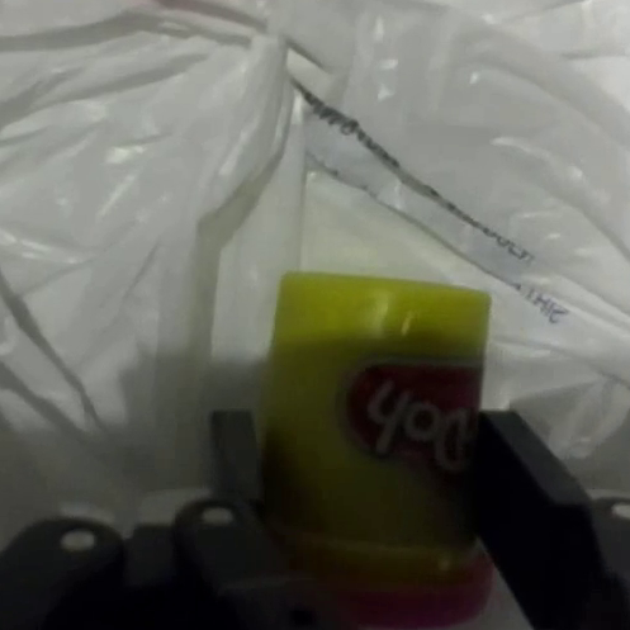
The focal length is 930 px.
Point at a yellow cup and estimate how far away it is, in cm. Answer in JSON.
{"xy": [361, 450], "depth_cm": 15.6}
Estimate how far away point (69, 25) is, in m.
0.173
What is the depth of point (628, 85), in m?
0.172
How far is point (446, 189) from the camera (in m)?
0.177
